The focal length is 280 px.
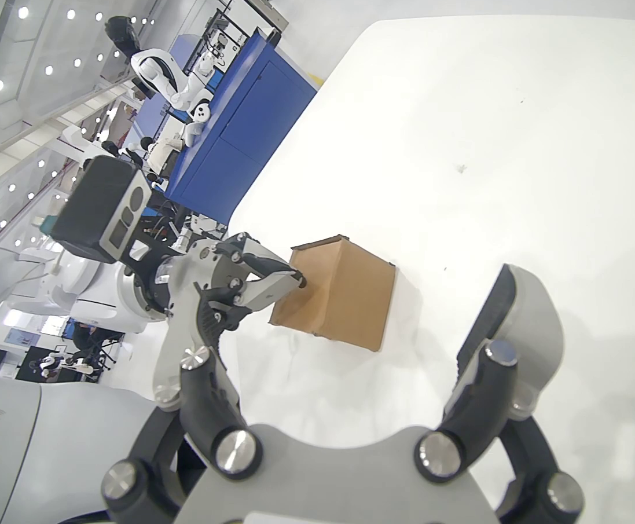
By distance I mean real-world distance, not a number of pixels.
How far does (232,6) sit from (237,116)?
14.876 feet

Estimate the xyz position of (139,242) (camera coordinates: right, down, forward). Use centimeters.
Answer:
(-18.0, -2.0, 28.6)

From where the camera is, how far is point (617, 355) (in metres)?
0.134

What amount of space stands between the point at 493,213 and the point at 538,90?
0.127 metres

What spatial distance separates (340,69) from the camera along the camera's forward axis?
0.600m

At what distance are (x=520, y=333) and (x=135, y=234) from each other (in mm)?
280

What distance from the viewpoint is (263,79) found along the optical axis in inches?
34.24

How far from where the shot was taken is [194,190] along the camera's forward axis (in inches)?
41.66

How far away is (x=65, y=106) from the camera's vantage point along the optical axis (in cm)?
452.7

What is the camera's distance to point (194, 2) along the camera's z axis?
466.5cm

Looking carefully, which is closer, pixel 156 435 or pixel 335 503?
pixel 335 503

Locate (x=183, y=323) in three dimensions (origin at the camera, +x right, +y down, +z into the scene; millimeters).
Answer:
(-45, 21, 96)

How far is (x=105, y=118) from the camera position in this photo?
15.686 ft

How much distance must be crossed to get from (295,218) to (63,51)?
6375mm

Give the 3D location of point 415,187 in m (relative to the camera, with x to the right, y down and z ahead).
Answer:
(0.111, -0.082, 0.298)

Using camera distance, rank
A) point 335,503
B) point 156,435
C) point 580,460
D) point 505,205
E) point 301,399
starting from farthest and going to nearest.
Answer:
point 301,399
point 505,205
point 580,460
point 156,435
point 335,503

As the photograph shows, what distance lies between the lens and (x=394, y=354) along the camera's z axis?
24.1 centimetres

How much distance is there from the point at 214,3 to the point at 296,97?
18.271ft

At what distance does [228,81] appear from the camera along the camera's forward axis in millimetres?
1106

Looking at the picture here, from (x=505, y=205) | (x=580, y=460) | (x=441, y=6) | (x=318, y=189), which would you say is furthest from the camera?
(x=441, y=6)

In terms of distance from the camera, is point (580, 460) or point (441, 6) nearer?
point (580, 460)

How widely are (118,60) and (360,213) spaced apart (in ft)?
22.919

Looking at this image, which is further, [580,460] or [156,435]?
[580,460]
